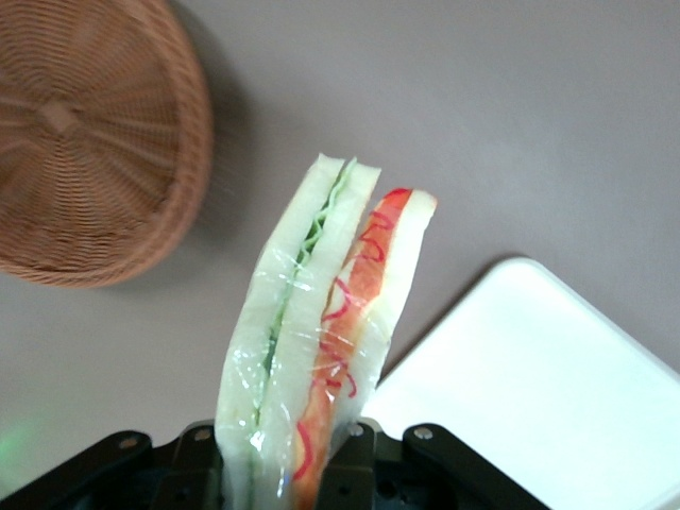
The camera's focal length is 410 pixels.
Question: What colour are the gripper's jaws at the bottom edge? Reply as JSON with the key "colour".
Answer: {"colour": "black"}

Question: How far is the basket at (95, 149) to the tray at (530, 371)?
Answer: 48.0 centimeters

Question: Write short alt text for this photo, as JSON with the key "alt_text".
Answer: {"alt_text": "A gripper holding a wrapped sandwich above a grey surface, with a basket and a flat, rounded-corner object nearby"}

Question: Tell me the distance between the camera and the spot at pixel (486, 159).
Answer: 36.7 centimeters

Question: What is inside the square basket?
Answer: The basket is round, and nothing is visible in it.

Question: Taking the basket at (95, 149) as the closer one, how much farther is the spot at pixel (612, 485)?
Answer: 10.2 centimeters

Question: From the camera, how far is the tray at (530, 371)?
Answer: 43.2 centimeters

